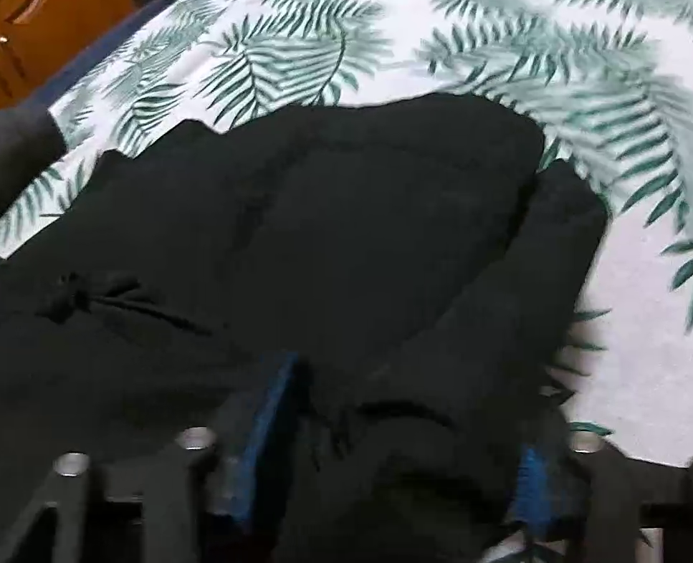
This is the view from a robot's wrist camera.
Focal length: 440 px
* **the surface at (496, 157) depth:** 15.0 cm
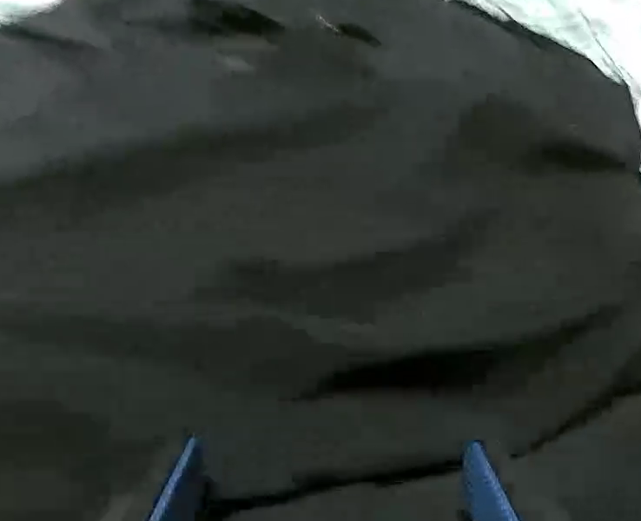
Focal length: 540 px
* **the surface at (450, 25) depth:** 29.6 cm
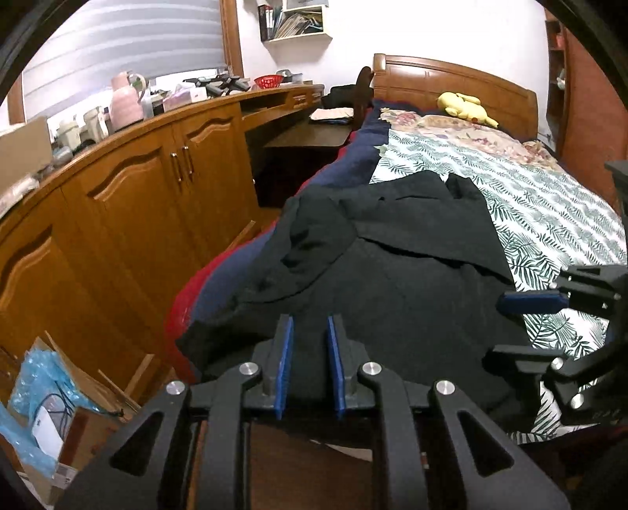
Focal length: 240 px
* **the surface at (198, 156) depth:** 67.1 cm
